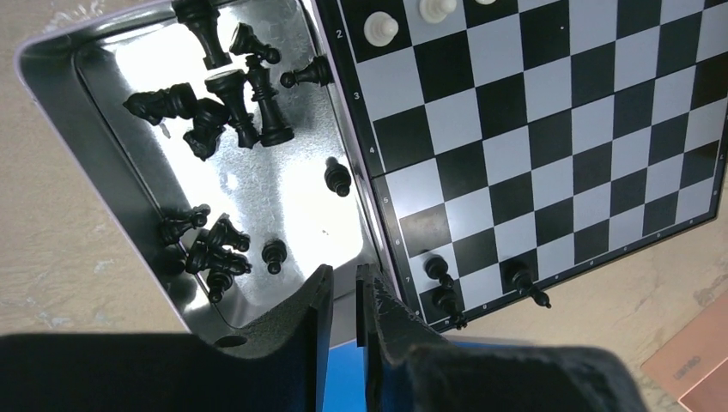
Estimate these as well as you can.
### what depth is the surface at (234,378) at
~1.7 in

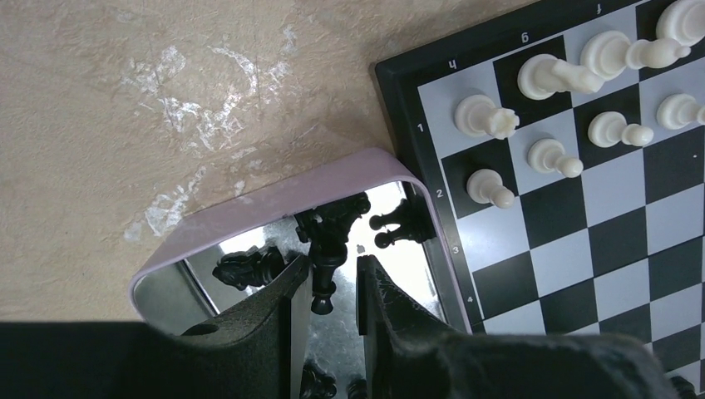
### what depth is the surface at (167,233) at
~6.7 in

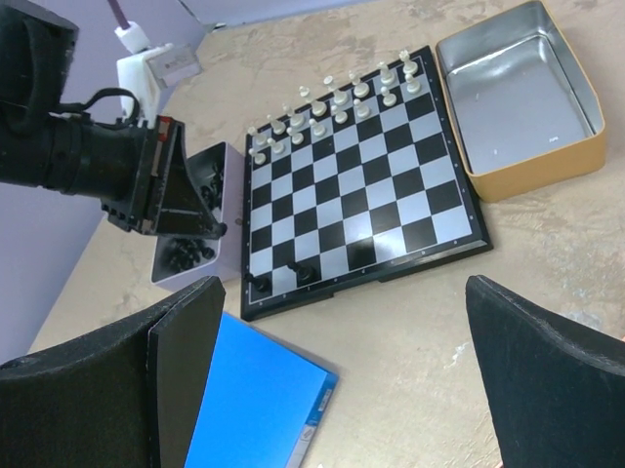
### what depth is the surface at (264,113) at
~25.7 in

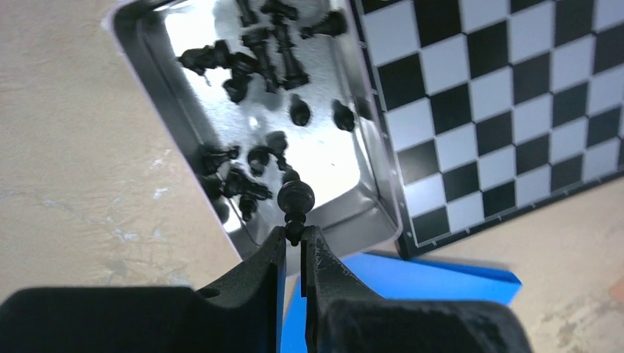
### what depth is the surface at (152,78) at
~7.3 in

